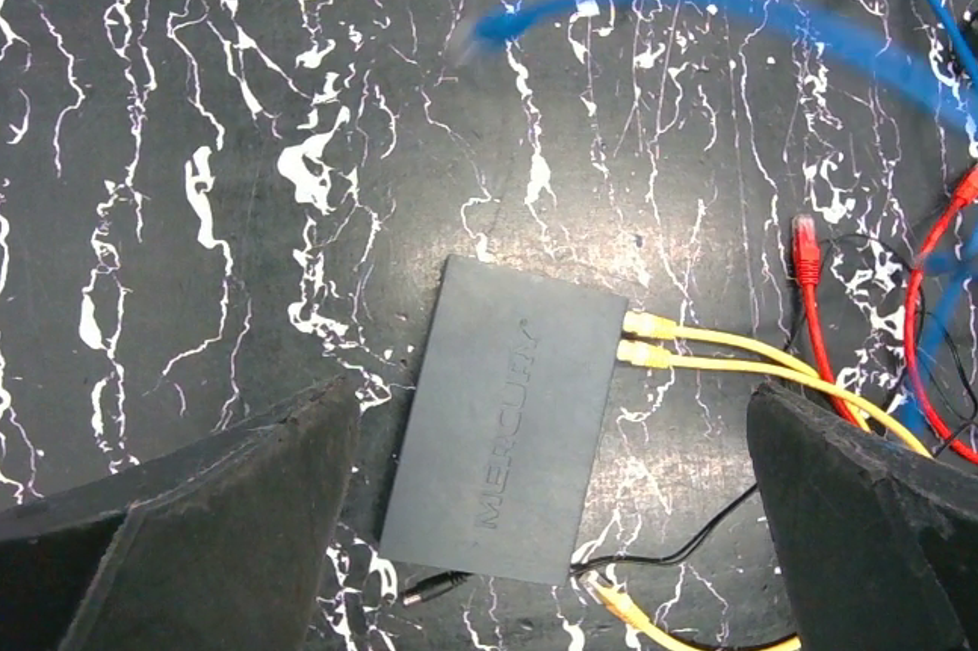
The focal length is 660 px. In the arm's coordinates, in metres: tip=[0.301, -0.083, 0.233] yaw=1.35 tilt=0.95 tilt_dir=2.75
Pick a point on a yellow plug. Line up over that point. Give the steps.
Yellow plug: at (646, 355)
Spot straight below the gripper: (470, 367)
Error right in the picture ≈ 0.098 m
Error up in the picture ≈ 0.006 m
Picture right, in the arm's axes = (cos(yaw), sin(yaw)) = (cos(1.35), sin(1.35)) = (0.219, 0.976)
Picture up, in the arm's axes = (-sin(yaw), cos(yaw)) = (-0.976, 0.219)
Move = error right * picture right + error up * picture up = 0.098 * (0.219, 0.976) + 0.006 * (-0.976, 0.219) = (0.016, 0.097) m
New position = tip + move = (0.301, -0.083) + (0.016, 0.097) = (0.317, 0.014) m
Distance to move = sqrt(0.016^2 + 0.097^2) = 0.098 m
Lined up to begin with (within 0.02 m)? 0.098 >= 0.02, so no
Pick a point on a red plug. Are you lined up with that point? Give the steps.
Red plug: at (806, 254)
Spot straight below the gripper: (470, 367)
Error right in the picture ≈ 0.203 m
Error up in the picture ≈ 0.067 m
Picture right, in the arm's axes = (cos(yaw), sin(yaw)) = (cos(1.35), sin(1.35)) = (0.219, 0.976)
Picture up, in the arm's axes = (-sin(yaw), cos(yaw)) = (-0.976, 0.219)
Move = error right * picture right + error up * picture up = 0.203 * (0.219, 0.976) + 0.067 * (-0.976, 0.219) = (-0.021, 0.213) m
New position = tip + move = (0.301, -0.083) + (-0.021, 0.213) = (0.280, 0.130) m
Distance to move = sqrt((-0.021)^2 + 0.213^2) = 0.214 m
Lined up (within 0.02 m)? 0.214 >= 0.02, so no
